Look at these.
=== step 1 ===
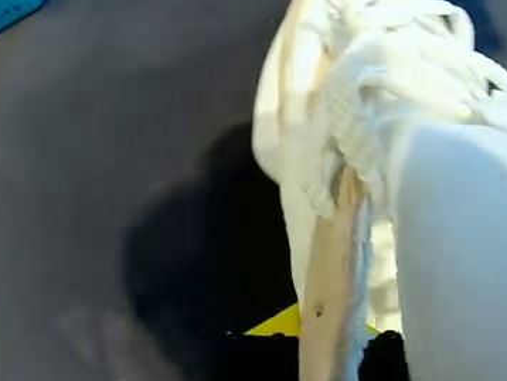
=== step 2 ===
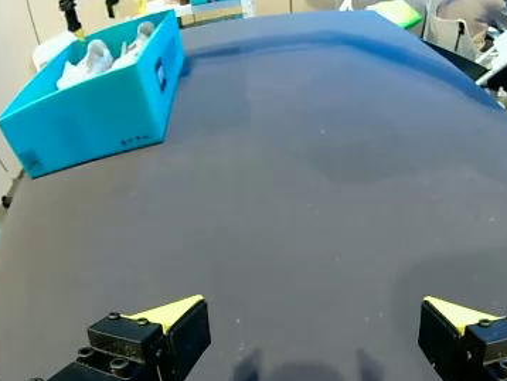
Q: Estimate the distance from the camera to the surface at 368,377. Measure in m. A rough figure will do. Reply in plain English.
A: It's 0.20 meters away.
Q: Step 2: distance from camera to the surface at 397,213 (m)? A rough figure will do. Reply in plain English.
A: The camera is 0.31 meters from the surface at 397,213.
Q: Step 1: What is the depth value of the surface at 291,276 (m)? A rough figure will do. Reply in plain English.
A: Around 0.16 meters.
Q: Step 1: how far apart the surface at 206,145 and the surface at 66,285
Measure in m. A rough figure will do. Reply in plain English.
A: Looks like 0.13 meters.
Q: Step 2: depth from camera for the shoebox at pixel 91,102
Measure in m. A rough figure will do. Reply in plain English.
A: 0.39 meters or so.
